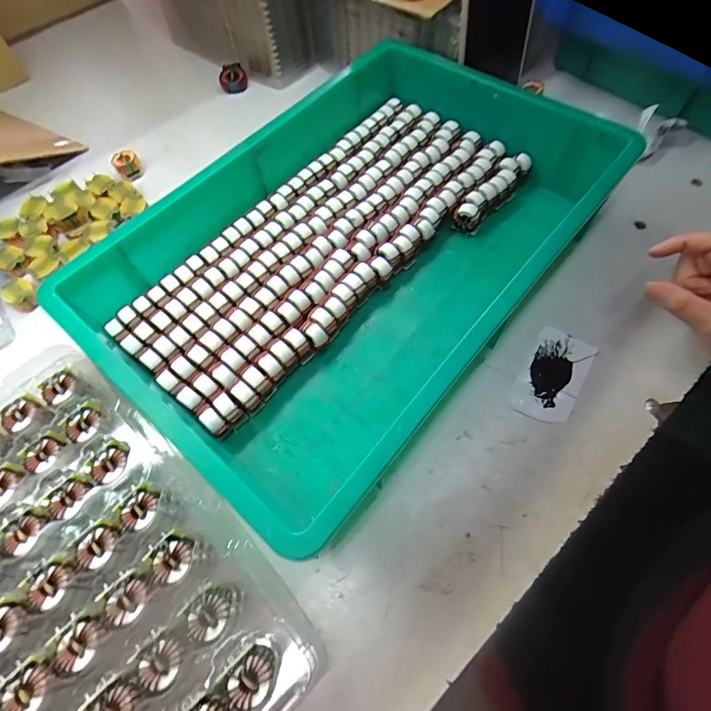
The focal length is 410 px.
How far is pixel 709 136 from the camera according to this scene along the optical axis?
0.463 meters

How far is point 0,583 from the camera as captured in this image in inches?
10.09

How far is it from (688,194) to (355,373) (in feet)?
1.344

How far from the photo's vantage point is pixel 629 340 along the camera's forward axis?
0.359m

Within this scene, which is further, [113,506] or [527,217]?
[527,217]

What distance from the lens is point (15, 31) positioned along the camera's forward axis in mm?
621

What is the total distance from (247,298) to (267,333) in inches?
1.68

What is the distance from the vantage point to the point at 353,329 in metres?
0.373

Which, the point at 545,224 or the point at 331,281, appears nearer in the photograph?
the point at 331,281

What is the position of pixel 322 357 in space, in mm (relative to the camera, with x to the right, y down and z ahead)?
(-29, 2, 363)

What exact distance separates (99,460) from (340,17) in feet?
1.801

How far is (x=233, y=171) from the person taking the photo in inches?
15.36

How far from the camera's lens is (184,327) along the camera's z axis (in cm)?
35.2

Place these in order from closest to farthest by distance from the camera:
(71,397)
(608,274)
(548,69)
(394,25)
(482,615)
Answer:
(482,615)
(71,397)
(608,274)
(394,25)
(548,69)

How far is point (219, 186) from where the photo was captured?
15.34 inches

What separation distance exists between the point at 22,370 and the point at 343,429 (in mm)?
251

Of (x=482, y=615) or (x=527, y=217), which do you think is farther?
(x=527, y=217)

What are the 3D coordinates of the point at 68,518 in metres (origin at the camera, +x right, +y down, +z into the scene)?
(-0.187, 0.107, 0.271)

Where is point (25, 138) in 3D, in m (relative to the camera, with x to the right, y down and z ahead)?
(-0.411, -0.270, 0.515)

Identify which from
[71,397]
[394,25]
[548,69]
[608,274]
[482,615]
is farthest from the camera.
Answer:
[548,69]

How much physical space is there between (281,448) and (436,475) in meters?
0.122

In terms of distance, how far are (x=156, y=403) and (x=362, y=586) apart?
0.184 m

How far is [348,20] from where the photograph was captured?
0.497 m
